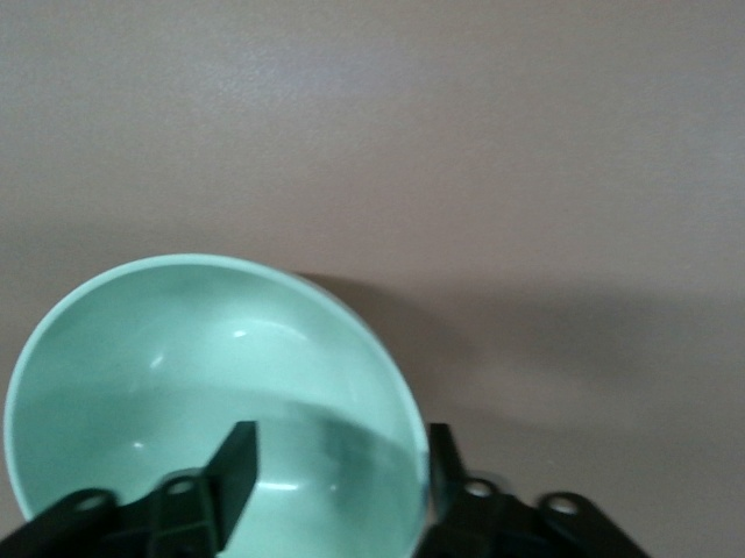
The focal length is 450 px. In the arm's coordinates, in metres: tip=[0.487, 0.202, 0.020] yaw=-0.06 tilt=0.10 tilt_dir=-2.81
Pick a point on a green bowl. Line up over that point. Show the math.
Green bowl: pixel (175, 349)
Where the gripper would land: (351, 426)
Gap right in the picture ~ -0.069 m
Gap up in the picture ~ 0.031 m
Picture right, in the arm's axes = (cos(yaw), sin(yaw)) = (cos(-0.06), sin(-0.06)) = (0.998, -0.060)
Picture up, in the arm's axes = (-sin(yaw), cos(yaw)) = (0.060, 0.998)
Move = gap right * picture right + gap up * picture up = -0.069 * (0.998, -0.060) + 0.031 * (0.060, 0.998) = (-0.067, 0.035) m
Target = tip + move = (0.487, 0.202) + (-0.067, 0.035) = (0.420, 0.237) m
Length of the move = sqrt((-0.067)**2 + 0.035**2) = 0.076 m
Lined up already (within 0.02 m)? 0.076 >= 0.02, so no
